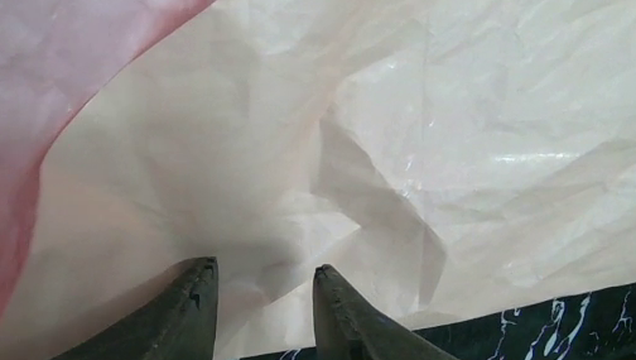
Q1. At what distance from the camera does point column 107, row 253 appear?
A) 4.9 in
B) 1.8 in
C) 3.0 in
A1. A)

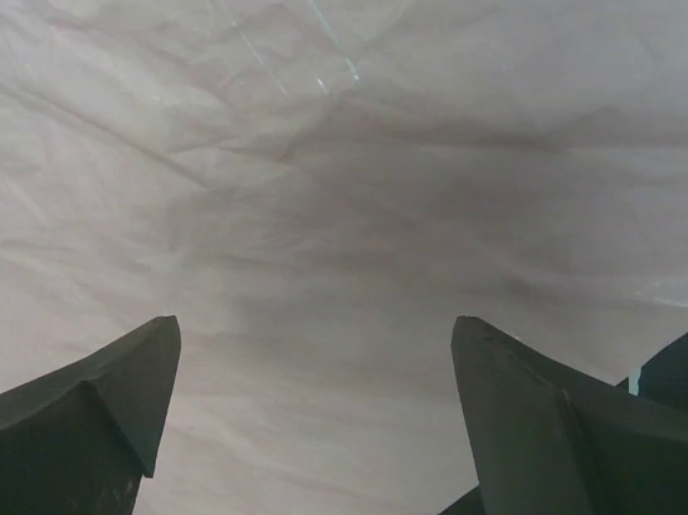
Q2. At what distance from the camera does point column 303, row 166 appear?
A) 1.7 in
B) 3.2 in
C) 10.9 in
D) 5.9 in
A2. D)

